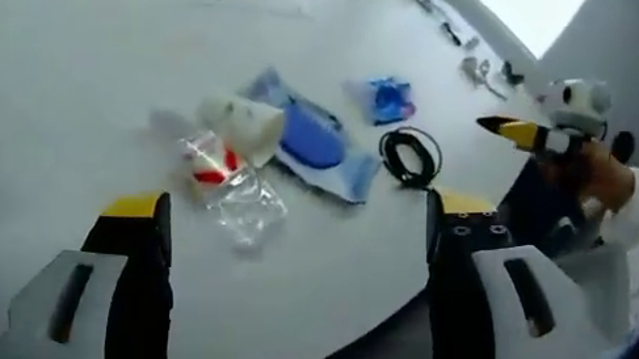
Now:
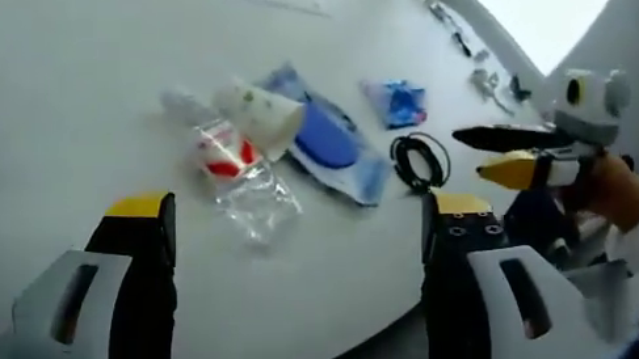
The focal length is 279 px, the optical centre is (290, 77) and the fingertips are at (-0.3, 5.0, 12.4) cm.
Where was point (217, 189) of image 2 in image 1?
[205, 197]
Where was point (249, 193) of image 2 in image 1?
[236, 198]
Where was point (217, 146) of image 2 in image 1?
[202, 156]
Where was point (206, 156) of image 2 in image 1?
[193, 166]
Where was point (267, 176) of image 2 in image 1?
[252, 181]
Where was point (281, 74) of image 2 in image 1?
[264, 79]
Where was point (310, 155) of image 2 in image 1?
[296, 157]
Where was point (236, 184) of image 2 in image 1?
[223, 190]
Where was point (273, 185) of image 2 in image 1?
[258, 190]
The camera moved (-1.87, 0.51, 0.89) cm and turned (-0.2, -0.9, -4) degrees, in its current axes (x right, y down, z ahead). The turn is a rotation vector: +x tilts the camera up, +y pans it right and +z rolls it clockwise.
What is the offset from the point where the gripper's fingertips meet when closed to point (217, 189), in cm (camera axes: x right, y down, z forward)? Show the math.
In image 1: (205, 197)
Lens distortion: too large to triangulate
Estimated depth ≈ 22.6 cm
Right of the camera ≈ -6.4 cm
Down from the camera ≈ 9.9 cm
Offset = (right, down, depth) − fingertips = (-6.4, 9.9, 22.6) − (-0.3, 5.0, 12.4) = (-6.1, 4.9, 10.2) cm
Is that point where the fingertips would close? no
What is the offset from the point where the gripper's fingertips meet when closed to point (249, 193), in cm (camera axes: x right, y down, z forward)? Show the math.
In image 1: (236, 198)
Lens distortion: too large to triangulate
Estimated depth ≈ 22.4 cm
Right of the camera ≈ -3.5 cm
Down from the camera ≈ 10.0 cm
Offset = (right, down, depth) − fingertips = (-3.5, 10.0, 22.4) − (-0.3, 5.0, 12.4) = (-3.2, 5.0, 10.0) cm
Is that point where the fingertips would close? no
